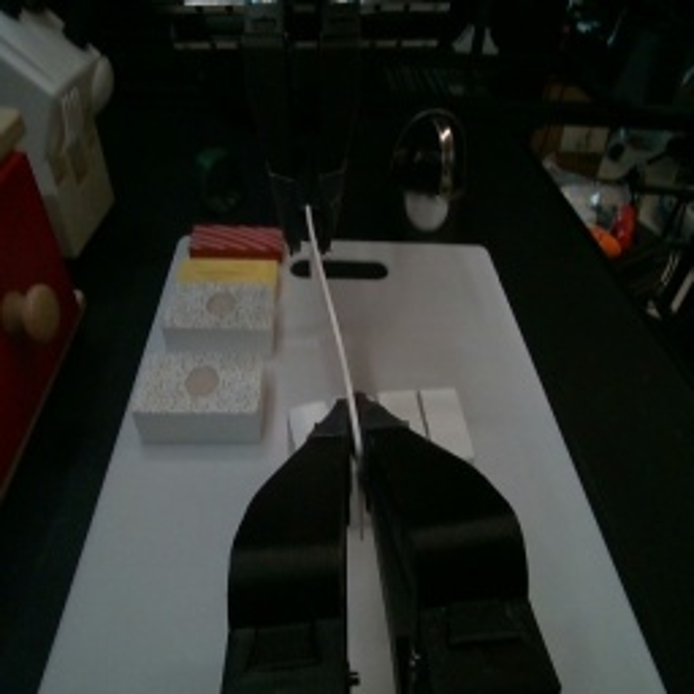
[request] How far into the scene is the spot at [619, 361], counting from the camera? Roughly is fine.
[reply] 29 centimetres from the camera.
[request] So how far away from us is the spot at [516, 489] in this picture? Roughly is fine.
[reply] I'd estimate 23 centimetres.
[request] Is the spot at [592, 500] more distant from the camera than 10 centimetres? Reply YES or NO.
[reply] YES
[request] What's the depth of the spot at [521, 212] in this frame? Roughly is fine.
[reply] Roughly 38 centimetres from the viewpoint.
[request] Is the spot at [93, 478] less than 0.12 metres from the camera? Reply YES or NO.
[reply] NO
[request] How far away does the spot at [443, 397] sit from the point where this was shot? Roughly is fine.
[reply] I'd say 21 centimetres.
